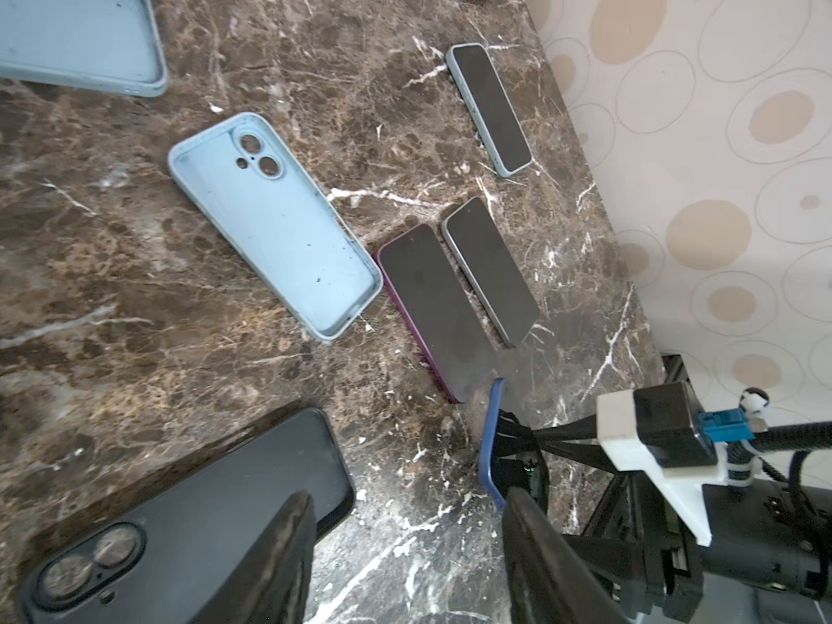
Is `depth(the purple-edged phone @ (420, 278)) - depth(the black phone @ (153, 564))` negative or positive? positive
Suppose the black phone @ (153, 564) stays put and the grey-edged phone @ (476, 241) gets nudged away from it. Seen from the camera, does the grey-edged phone @ (476, 241) slide left or right? right
Measuring distance in pixels from the image's bottom edge, which of the black phone @ (153, 564) or the grey-edged phone @ (476, 241) is closer? the black phone
Is a leftward move in the image the correct choice for getting from the black phone @ (153, 564) to the grey-edged phone @ (476, 241)? no
If the wrist turned the camera toward the case @ (274, 217), would it be turning right or left? left
